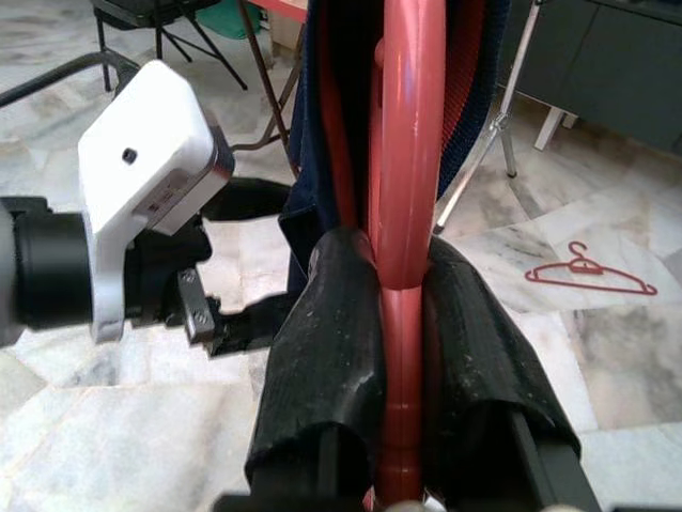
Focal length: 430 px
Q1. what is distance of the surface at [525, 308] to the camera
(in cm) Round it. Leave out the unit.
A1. 115

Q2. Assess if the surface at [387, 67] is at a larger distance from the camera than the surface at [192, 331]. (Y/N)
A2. N.

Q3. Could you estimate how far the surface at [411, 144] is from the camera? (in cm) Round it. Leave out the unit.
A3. 6

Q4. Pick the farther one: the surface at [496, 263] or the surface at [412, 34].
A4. surface at [496, 263]

